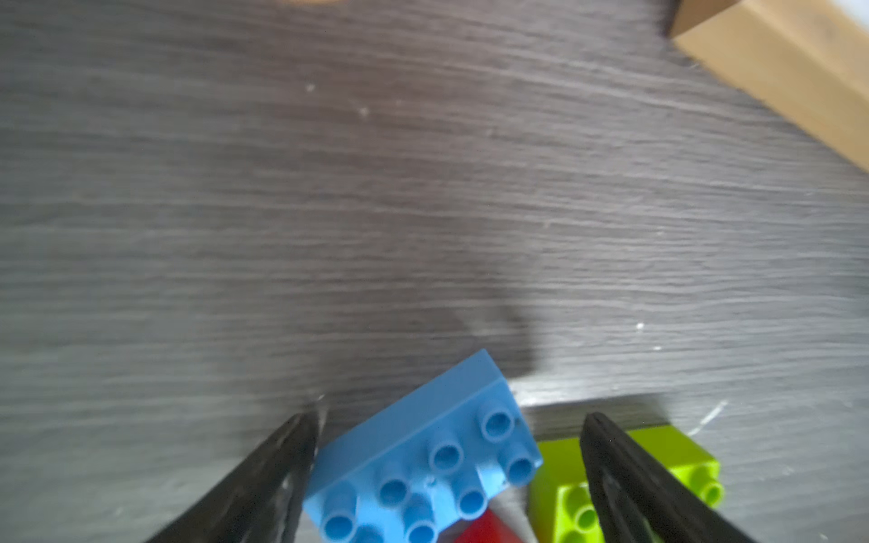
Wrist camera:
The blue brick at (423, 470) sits 0.013 m from the gripper's fingertips.
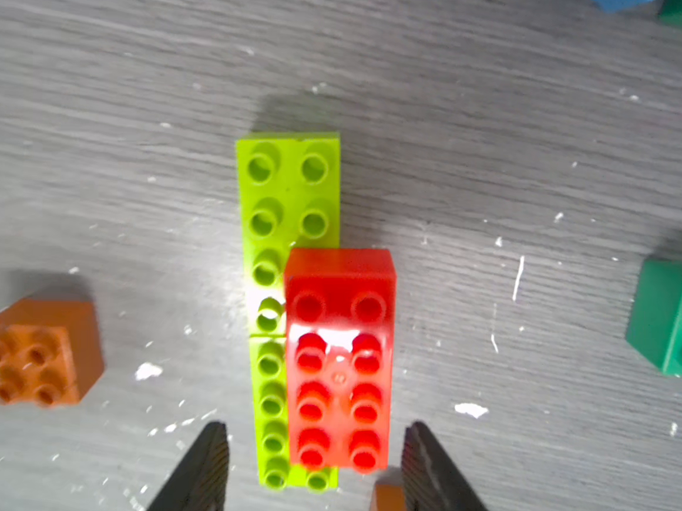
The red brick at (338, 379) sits 0.024 m from the gripper's fingertips.
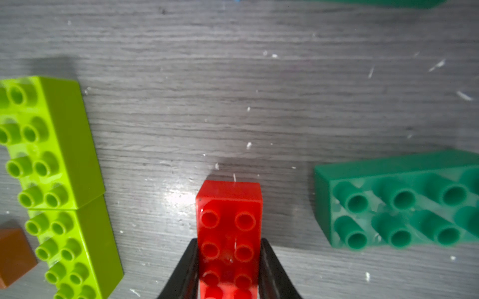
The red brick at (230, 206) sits 0.032 m from the gripper's fingertips.
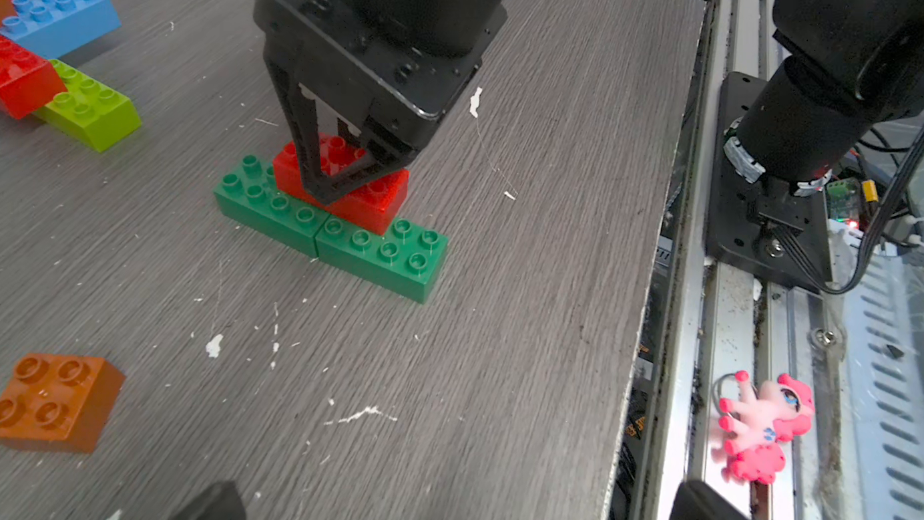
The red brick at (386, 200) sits 0.159 m from the gripper's fingertips.
